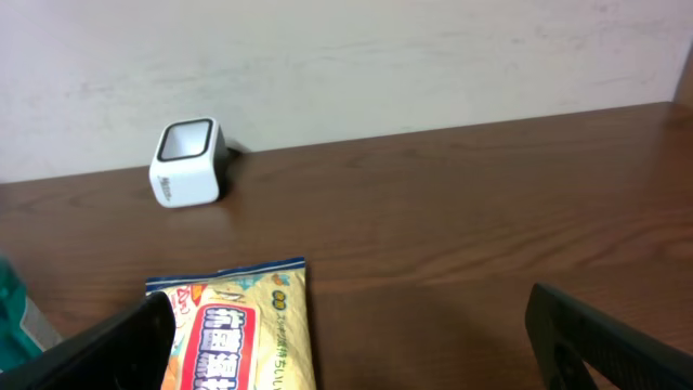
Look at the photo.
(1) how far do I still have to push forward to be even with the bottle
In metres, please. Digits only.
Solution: 0.084
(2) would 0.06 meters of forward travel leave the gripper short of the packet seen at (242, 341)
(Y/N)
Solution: Y
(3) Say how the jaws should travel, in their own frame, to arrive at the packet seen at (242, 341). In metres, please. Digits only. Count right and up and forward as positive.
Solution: [-0.068, -0.116, 0.099]
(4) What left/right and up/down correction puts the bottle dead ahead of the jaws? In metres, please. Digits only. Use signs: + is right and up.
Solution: [-0.192, -0.097]
